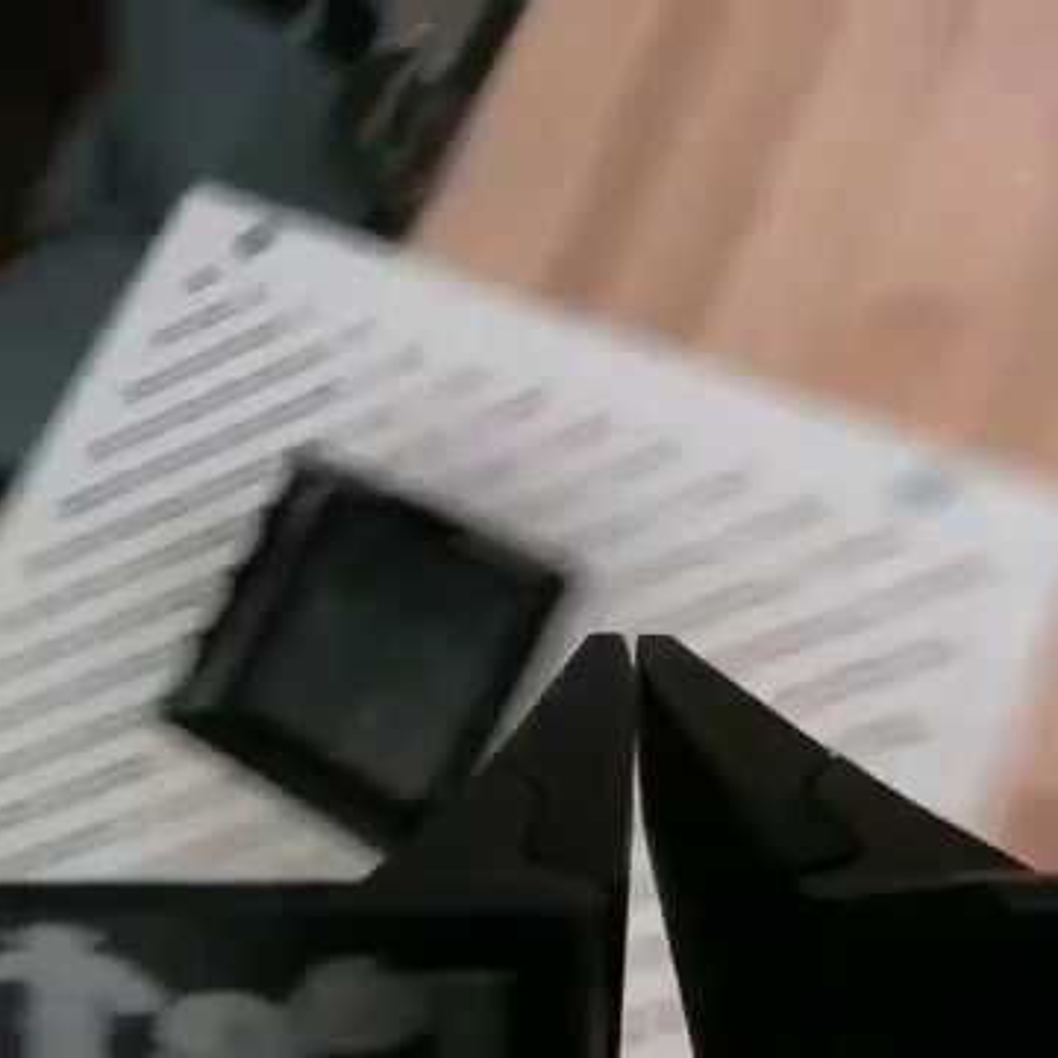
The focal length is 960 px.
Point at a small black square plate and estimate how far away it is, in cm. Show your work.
Pixel: (377, 630)
Opposite edges: (291, 790), (436, 511)
Size in pixels = sqrt((436 - 291)^2 + (790 - 511)^2) = 314 px
True size: about 6.2 cm
Depth = focal length * true size / size in pixels = 960 * 6.2 / 314 = 19.0 cm
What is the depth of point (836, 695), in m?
0.180
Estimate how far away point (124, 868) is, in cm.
21.0
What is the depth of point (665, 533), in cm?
19.7
